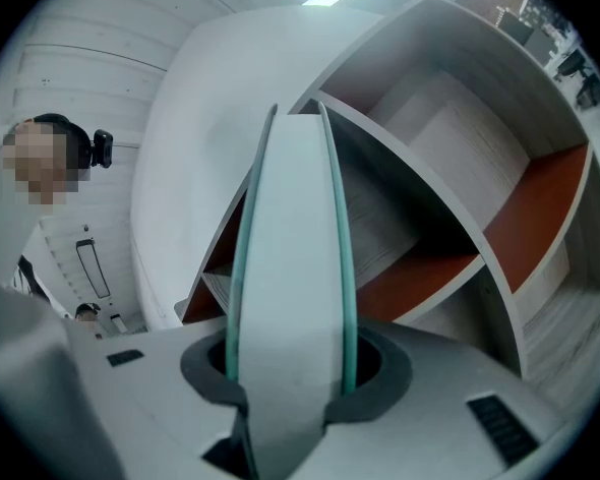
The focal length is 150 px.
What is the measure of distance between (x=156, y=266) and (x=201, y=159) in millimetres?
887

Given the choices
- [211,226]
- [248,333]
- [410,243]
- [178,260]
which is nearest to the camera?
[248,333]

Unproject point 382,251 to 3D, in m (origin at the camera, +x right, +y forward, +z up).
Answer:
(0.133, 0.231, -0.019)

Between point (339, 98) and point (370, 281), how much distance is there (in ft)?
0.880

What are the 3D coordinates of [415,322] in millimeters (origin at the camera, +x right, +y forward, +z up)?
(202, 216, -146)

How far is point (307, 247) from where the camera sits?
7.9 centimetres

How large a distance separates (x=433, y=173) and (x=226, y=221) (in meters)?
0.223

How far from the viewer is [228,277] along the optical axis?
27.2cm

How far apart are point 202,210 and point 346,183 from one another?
0.414 metres

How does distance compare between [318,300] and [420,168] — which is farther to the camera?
[420,168]

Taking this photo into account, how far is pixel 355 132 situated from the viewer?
4.87 inches

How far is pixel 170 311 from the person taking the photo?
830 mm

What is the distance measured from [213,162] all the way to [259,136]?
17.5 cm

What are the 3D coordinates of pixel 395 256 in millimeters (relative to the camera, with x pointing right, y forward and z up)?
(152, 224, -28)

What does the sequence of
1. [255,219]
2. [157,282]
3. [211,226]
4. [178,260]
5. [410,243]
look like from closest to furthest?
[255,219], [410,243], [211,226], [178,260], [157,282]

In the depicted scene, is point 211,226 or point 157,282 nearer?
point 211,226

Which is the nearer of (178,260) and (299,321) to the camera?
(299,321)

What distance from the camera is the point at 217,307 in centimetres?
47.5

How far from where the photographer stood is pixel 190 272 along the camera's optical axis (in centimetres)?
52.5

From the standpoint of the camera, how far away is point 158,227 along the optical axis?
651mm

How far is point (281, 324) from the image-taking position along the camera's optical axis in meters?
0.065

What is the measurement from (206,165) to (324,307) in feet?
1.608

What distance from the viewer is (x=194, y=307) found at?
356 mm
